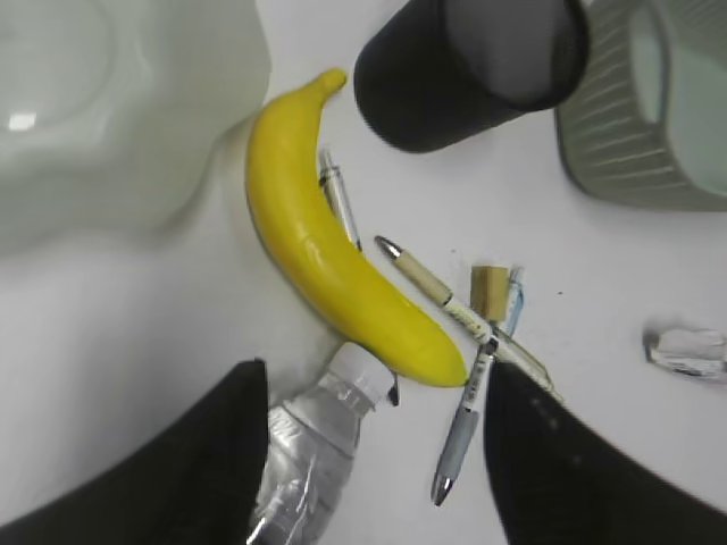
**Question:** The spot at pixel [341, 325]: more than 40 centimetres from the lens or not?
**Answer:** No

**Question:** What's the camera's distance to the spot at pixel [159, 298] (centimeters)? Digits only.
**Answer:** 26.3

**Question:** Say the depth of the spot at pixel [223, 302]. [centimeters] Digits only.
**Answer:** 27.4

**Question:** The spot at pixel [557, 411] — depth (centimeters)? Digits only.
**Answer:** 9.6

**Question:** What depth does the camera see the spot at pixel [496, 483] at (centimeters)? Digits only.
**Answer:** 11.2

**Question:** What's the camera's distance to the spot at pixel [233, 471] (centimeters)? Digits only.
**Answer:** 9.5

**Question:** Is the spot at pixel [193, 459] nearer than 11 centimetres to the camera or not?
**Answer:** Yes

